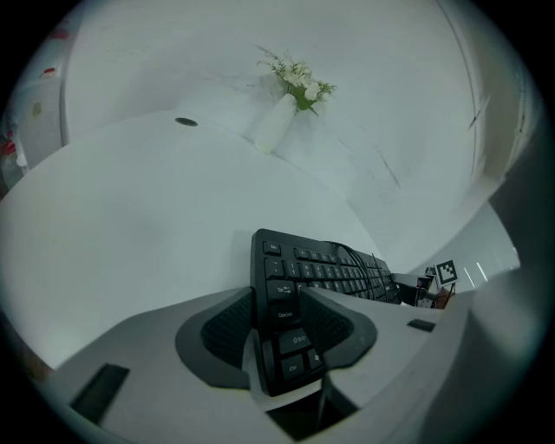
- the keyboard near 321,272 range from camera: 13.9 cm
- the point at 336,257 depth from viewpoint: 16.4 cm
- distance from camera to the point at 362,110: 37.7 cm
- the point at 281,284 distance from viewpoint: 11.9 cm
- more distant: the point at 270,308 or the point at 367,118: the point at 367,118
